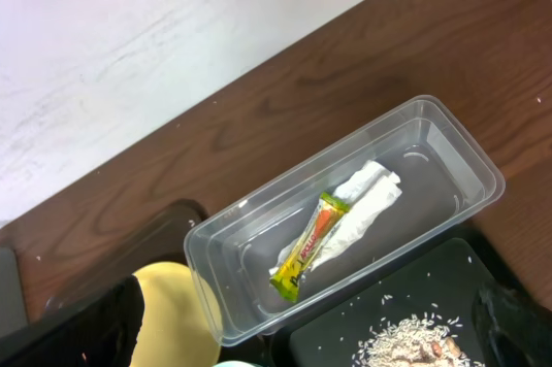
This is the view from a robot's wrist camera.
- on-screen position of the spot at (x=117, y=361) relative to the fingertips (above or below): below
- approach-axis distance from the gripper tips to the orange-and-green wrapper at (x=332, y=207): 11.9in
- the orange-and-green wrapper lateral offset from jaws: 1.4in to the right
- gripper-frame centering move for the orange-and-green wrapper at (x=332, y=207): 1.4in to the right; 5.2in down
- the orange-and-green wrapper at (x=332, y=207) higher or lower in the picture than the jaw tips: higher
